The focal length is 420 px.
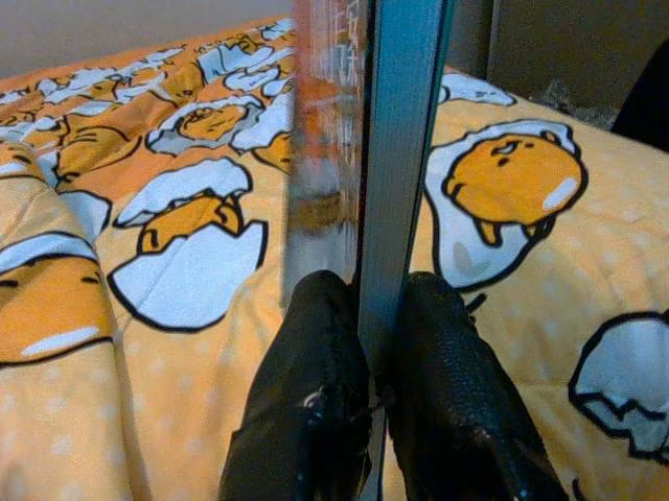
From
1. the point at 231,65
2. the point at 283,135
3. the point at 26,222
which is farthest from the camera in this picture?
the point at 231,65

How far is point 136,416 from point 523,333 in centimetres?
24.9

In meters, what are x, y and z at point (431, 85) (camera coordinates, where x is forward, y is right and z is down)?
(0.063, 0.014, -0.025)

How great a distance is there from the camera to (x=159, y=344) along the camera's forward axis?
30.0 centimetres

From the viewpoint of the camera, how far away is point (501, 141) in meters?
0.43

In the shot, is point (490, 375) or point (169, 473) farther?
point (169, 473)

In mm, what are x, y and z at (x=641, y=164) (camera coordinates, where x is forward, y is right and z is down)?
(392, 284, -79)

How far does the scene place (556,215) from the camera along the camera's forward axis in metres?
0.34

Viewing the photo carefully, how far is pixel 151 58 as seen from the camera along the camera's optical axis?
1.05 meters

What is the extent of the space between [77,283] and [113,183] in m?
0.22

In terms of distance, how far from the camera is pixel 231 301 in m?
0.32

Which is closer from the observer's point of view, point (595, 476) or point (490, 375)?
point (490, 375)

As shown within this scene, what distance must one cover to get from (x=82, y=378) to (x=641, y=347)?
0.36 meters

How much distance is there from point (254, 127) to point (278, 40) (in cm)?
54.1

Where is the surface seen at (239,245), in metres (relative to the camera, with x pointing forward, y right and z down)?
(0.374, -0.083, -0.003)

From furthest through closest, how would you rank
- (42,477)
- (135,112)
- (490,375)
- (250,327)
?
(135,112), (250,327), (42,477), (490,375)

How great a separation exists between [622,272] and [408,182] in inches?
11.84

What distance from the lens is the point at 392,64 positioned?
6.1 centimetres

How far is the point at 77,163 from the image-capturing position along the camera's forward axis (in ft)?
1.82

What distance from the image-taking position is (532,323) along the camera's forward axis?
28.1cm

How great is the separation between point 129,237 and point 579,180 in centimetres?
41.6

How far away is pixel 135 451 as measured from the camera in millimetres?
243

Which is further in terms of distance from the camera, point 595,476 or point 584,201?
point 584,201
